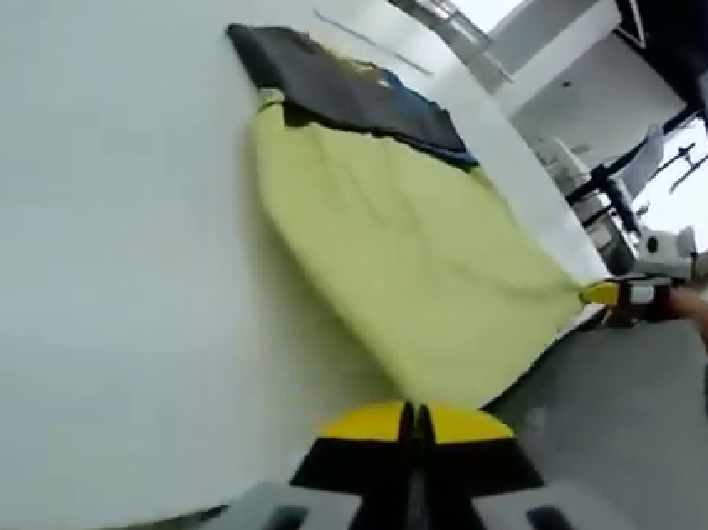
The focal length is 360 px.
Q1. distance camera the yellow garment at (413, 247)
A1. 259mm

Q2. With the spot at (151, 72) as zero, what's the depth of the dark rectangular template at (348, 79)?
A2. 159mm

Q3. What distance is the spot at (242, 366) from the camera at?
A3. 153mm

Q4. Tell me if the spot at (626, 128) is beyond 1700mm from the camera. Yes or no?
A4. Yes

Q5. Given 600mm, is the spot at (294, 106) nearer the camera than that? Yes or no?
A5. Yes

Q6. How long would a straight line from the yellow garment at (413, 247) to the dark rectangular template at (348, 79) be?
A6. 232mm

